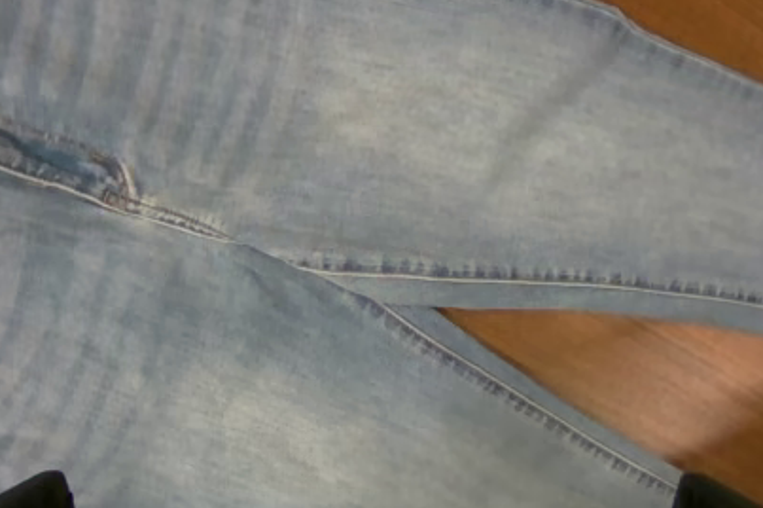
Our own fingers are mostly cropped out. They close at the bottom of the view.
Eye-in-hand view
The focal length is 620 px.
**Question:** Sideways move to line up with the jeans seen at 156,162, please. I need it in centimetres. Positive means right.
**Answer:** -13.4

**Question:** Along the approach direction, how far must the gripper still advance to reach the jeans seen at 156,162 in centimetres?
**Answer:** 29.3

